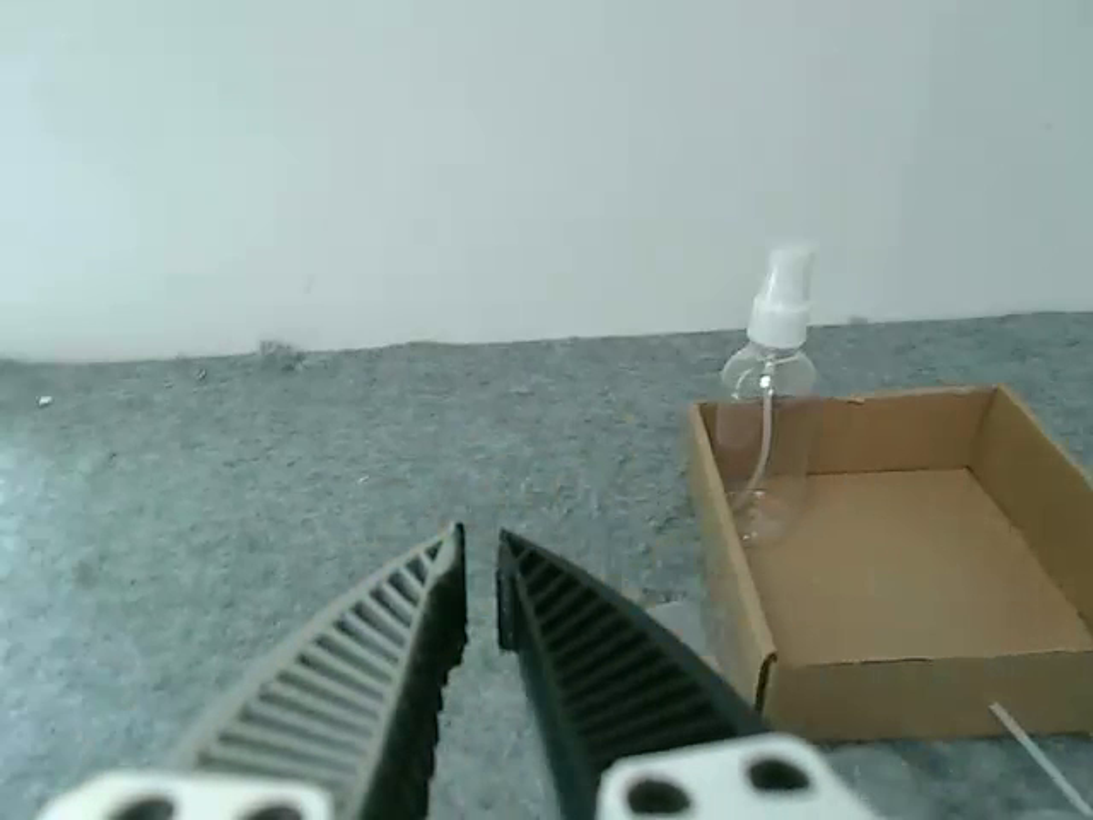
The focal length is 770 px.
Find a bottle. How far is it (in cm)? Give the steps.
Position in the image: (764, 426)
Edges: (723, 391), (811, 398)
Size in the image = √((811 - 723)² + (398 - 391)²) = 88 px
Actual size ≈ 3.8 cm
Depth = focal length · actual size / size in the image = 770 · 3.8 / 88 = 33.2 cm
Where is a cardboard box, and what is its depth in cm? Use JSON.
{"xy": [924, 597], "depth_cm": 34.1}
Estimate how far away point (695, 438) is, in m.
0.365
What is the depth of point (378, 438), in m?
0.463
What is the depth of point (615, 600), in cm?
10.9
